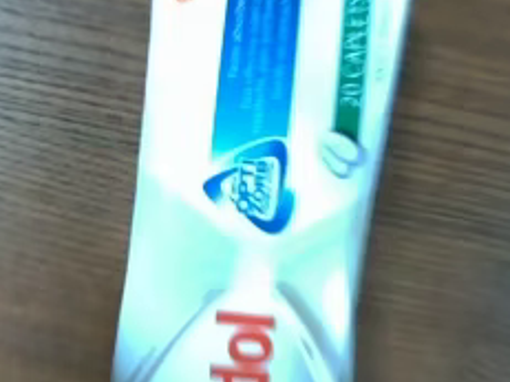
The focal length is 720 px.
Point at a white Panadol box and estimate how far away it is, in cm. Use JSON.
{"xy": [274, 43], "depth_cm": 14.1}
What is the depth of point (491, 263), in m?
0.17
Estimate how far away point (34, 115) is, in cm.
16.4
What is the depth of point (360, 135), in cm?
14.2
